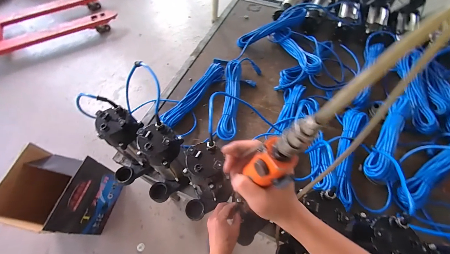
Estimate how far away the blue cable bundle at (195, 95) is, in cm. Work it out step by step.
Endpoints: (164, 124), (223, 65)
True size ≈ 32.8 cm
Size in the image = √((223 − 164)² + (124 − 65)²) = 83 px
Focal length ≈ 200 px
Depth = focal length × true size / size in the image = 200 × 32.8 / 83 = 79.0 cm
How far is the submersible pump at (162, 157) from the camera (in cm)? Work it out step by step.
Endpoints: (148, 125), (167, 199)
True size ≈ 21.0 cm
Size in the image = √((167 − 148)² + (199 − 125)²) = 76 px
Depth = focal length × true size / size in the image = 200 × 21.0 / 76 = 55.3 cm
